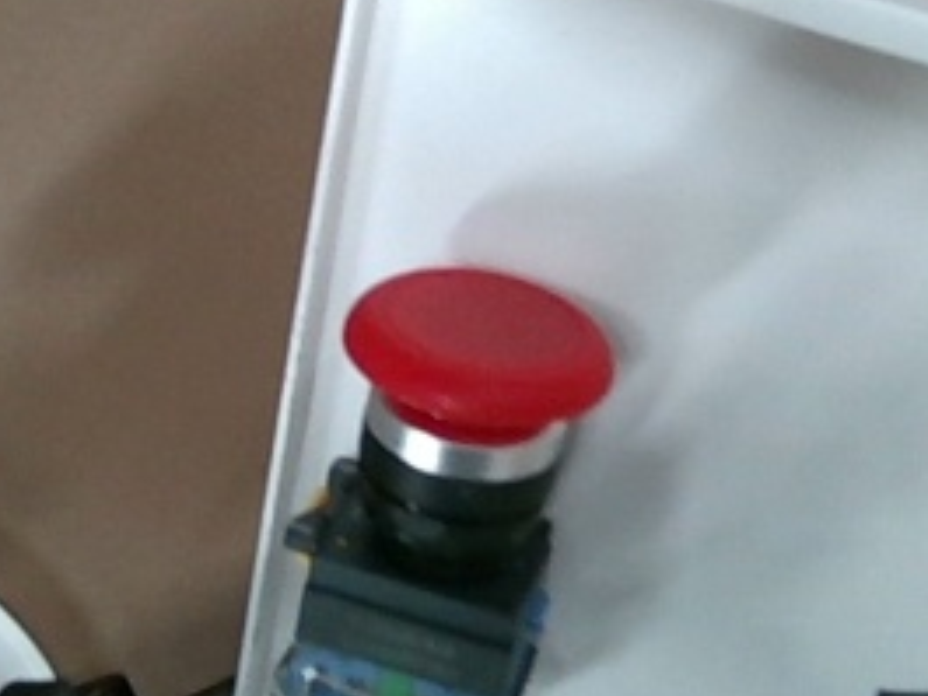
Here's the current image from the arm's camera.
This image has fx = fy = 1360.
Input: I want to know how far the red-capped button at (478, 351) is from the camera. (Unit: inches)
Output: 7.9 inches
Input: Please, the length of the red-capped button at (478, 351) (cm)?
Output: 4.0 centimeters
